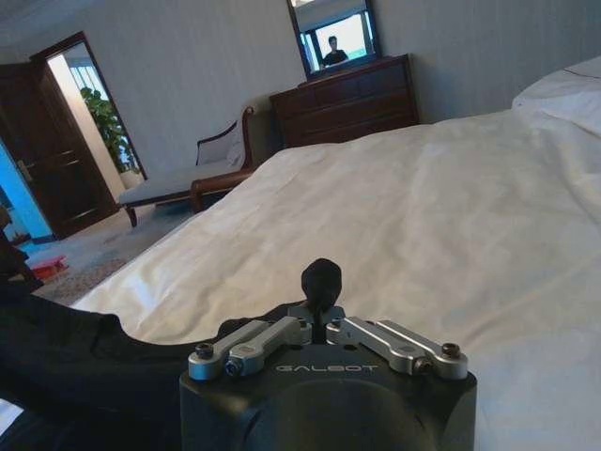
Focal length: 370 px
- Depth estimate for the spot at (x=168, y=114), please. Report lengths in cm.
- Approx. 408 centimetres
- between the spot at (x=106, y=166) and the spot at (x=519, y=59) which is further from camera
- The spot at (x=106, y=166)
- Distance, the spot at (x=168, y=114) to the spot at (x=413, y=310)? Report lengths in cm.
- Approx. 419 centimetres
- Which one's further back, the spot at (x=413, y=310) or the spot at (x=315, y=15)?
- The spot at (x=315, y=15)
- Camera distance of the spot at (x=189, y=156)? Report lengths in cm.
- Approx. 422 centimetres
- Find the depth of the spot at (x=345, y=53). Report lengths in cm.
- Approx. 321 centimetres
